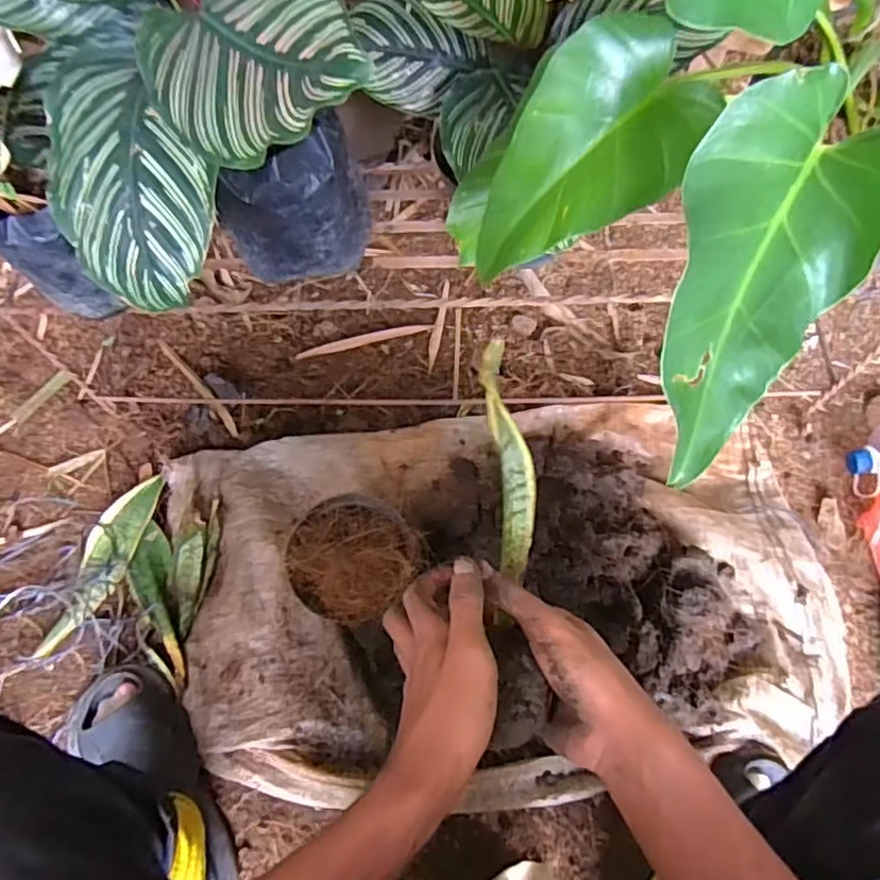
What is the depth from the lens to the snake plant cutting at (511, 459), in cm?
49.7
